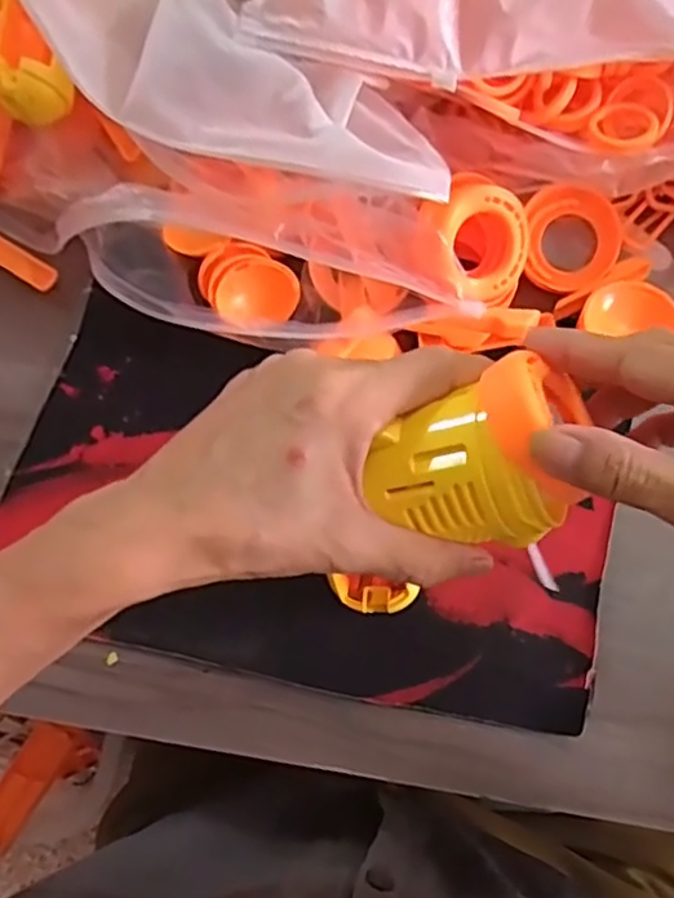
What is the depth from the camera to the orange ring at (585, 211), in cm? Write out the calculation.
Edges: (567, 184), (567, 294)
True span parallel to the image plane ≈ 6.3 cm
Span in pixels = 294 - 184 = 110 px
Focal length ≈ 750 px
Depth = focal length * true span / span in pixels = 750 * 6.3 / 110 = 43.0 cm
